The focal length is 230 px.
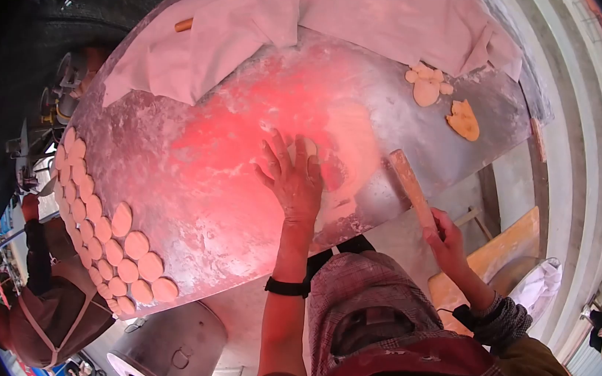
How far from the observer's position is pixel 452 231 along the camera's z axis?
0.316m

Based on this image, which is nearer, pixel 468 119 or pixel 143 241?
pixel 468 119

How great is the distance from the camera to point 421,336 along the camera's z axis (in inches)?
9.43

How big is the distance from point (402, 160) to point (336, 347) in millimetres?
395

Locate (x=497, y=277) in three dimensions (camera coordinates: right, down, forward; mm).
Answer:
(855, 377, 645)

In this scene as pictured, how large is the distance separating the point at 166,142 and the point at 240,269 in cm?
34.9

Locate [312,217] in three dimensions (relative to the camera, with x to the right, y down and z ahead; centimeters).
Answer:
(1.8, 4.8, 37.4)

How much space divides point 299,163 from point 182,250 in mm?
383

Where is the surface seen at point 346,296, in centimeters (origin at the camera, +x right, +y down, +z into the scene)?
(12.7, 30.7, 58.1)

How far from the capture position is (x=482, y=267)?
0.658m

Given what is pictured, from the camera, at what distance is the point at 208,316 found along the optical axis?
1.536m

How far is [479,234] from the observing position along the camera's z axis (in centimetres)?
105.4

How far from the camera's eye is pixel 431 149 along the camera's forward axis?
1.285 feet

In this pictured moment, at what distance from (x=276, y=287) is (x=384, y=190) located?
0.269 meters

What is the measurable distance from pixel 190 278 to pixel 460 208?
1336 mm

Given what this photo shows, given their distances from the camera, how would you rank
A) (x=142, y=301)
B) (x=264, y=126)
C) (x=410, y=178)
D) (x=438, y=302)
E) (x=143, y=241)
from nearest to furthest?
(x=410, y=178)
(x=264, y=126)
(x=143, y=241)
(x=142, y=301)
(x=438, y=302)

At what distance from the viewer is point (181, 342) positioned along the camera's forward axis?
3.892ft

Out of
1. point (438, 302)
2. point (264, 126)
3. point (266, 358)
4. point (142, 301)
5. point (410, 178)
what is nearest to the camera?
point (266, 358)

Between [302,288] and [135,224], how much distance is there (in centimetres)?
52.5

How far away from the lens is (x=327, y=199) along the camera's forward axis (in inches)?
17.09

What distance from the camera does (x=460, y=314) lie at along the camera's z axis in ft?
1.009

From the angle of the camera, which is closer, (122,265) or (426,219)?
(426,219)

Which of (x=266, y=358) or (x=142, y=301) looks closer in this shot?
(x=266, y=358)
